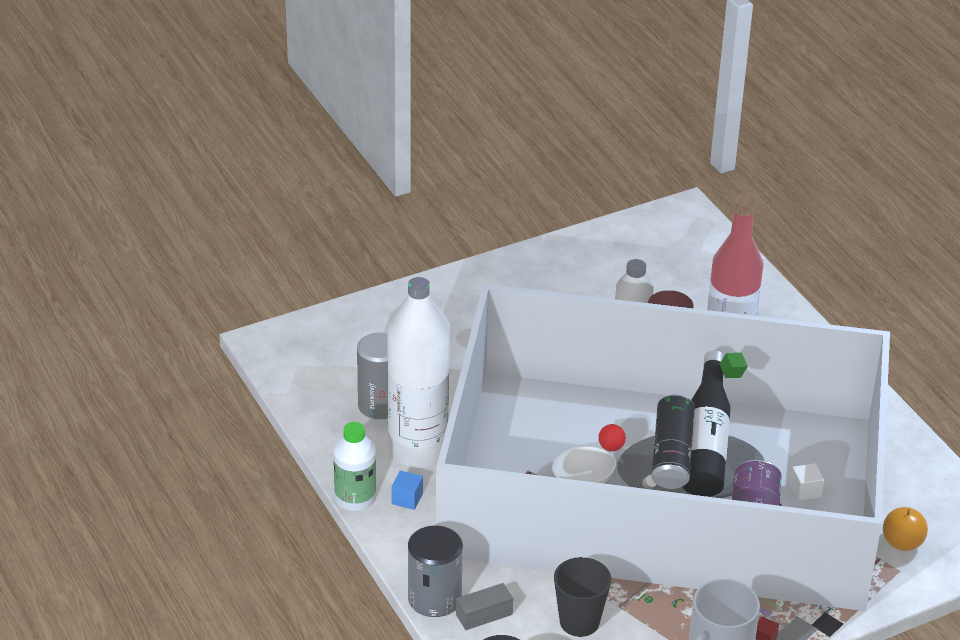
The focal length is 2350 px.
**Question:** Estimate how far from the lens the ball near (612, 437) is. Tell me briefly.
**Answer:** Somewhere near 3.39 m.

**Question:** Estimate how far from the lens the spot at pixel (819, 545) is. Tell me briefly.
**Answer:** Somewhere near 3.16 m.

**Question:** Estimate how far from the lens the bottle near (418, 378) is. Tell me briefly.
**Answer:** Somewhere near 3.31 m.

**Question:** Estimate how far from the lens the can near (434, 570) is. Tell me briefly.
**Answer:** Somewhere near 3.13 m.

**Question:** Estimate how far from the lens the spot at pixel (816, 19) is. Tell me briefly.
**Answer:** Somewhere near 5.63 m.

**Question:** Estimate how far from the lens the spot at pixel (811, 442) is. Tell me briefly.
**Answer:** Somewhere near 3.48 m.

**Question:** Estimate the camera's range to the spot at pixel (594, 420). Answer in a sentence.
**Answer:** I'd say 3.50 m.

